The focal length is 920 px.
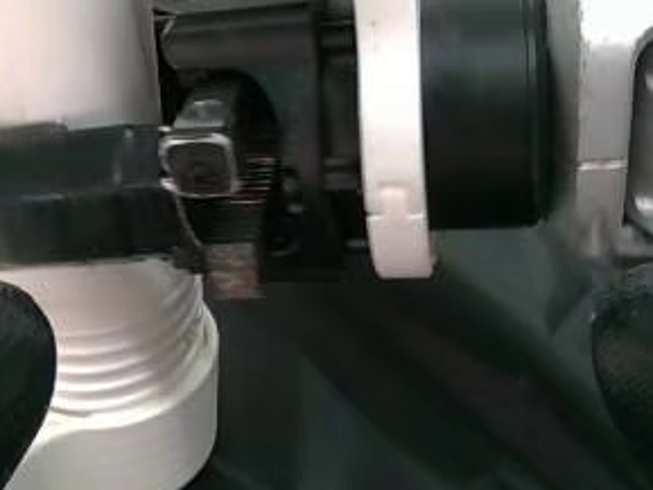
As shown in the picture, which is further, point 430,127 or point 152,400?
point 152,400

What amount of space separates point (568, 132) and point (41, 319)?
85 mm

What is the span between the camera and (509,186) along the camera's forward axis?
14.9 centimetres

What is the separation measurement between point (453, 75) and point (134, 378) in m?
0.113

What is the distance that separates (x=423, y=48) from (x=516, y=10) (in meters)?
0.017

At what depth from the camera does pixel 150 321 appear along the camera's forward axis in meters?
0.213

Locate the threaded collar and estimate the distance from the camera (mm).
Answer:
(120,385), 215 mm

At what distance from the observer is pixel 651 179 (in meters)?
0.144

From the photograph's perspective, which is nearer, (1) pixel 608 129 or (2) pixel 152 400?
(1) pixel 608 129

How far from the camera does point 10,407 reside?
86 mm

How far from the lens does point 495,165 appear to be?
5.79 inches

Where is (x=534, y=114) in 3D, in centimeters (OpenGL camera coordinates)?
(3.2, 2.0, -14.4)

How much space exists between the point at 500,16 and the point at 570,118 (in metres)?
0.020

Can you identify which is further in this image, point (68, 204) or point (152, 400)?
point (152, 400)

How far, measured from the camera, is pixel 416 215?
0.487 ft

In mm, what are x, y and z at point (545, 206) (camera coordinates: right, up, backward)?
(36, 6, -154)

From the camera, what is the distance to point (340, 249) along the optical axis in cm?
15.8

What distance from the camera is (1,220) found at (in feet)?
0.489
